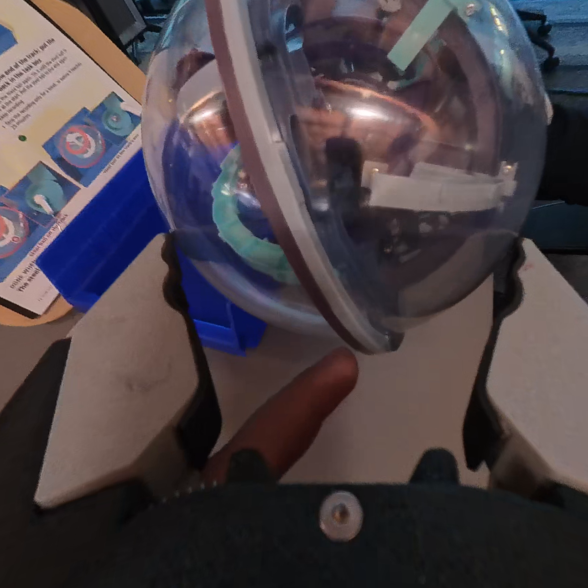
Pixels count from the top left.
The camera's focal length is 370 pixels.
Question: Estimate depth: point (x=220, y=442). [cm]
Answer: 35 cm from the camera.

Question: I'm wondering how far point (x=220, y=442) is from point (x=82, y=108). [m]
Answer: Estimated: 0.41 m.

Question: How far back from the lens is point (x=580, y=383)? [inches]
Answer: It's about 3 in away.

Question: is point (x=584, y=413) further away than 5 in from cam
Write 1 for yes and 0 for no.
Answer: 0

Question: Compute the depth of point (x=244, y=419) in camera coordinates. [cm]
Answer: Estimated at 36 cm.

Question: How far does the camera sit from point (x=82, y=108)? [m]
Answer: Close to 0.45 m.

